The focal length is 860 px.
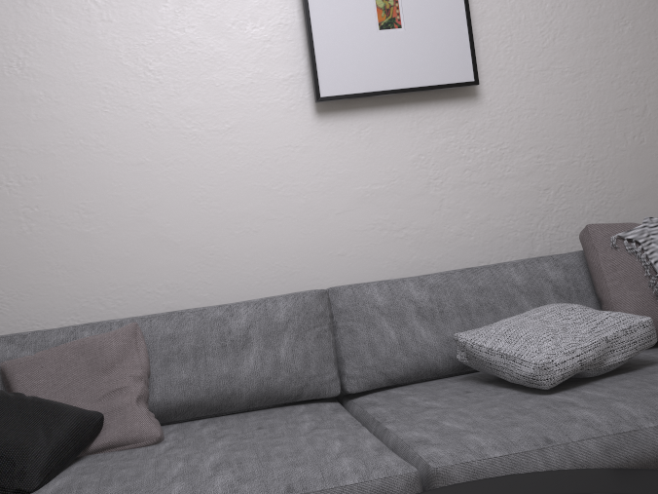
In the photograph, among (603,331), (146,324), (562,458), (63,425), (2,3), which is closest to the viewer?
(562,458)

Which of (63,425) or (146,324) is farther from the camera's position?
(146,324)

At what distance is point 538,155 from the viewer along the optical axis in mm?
3083

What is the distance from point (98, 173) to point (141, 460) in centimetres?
109

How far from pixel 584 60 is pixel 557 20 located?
0.57ft

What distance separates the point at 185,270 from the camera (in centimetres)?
284

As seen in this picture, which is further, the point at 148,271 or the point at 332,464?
the point at 148,271

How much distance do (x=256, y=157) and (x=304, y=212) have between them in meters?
0.25

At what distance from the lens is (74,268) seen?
9.10 feet

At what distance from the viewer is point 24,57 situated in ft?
8.96

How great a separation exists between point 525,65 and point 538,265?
0.77m

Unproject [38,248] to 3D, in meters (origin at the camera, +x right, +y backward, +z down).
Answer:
(-0.93, -2.75, 0.01)

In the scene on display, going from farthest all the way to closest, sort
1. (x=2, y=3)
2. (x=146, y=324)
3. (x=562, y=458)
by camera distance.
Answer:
(x=2, y=3), (x=146, y=324), (x=562, y=458)

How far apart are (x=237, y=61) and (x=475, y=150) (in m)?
0.89

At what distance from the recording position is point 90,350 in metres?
2.38

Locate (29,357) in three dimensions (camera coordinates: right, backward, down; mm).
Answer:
(-827, -2377, 303)

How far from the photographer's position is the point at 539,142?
308cm

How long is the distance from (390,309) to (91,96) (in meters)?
1.18

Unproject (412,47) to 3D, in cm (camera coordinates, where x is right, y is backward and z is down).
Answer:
(28, -292, -68)

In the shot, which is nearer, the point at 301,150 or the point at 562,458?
the point at 562,458

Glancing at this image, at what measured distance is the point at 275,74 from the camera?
289 centimetres

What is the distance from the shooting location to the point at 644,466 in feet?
6.20

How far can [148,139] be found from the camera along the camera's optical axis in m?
2.81
